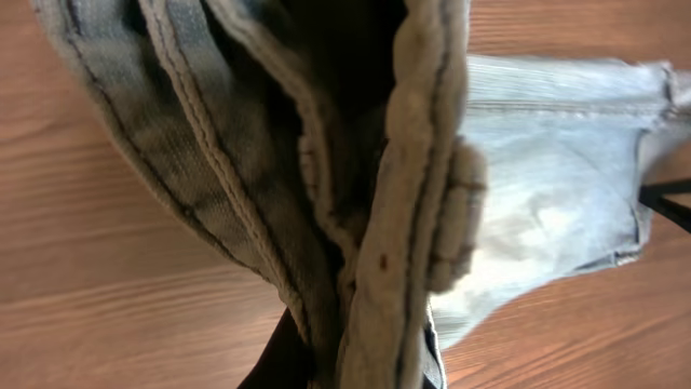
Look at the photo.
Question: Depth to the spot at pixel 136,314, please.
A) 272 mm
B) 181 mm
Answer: A) 272 mm

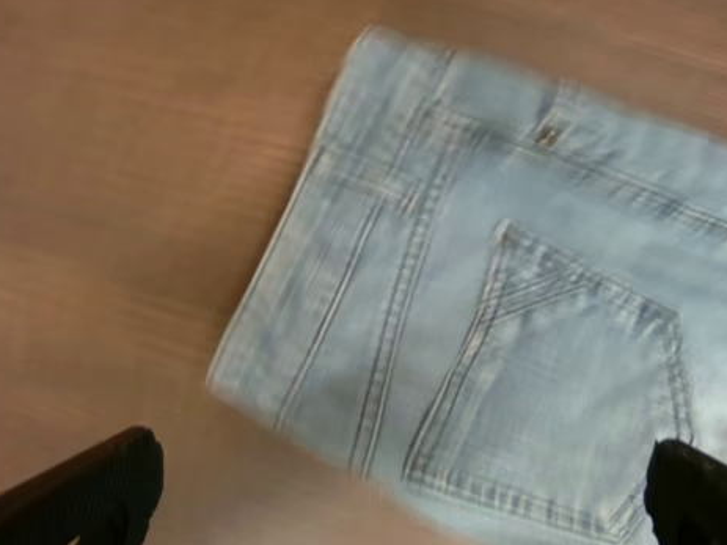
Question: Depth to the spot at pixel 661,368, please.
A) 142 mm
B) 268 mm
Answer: B) 268 mm

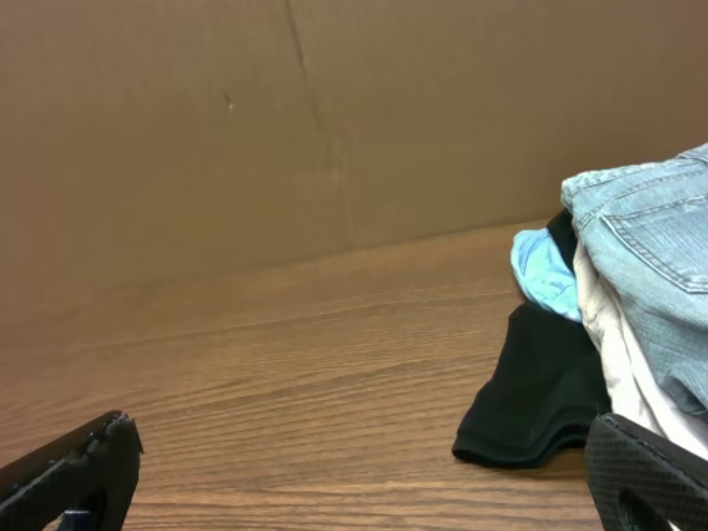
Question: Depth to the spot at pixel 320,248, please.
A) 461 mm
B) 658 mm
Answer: B) 658 mm

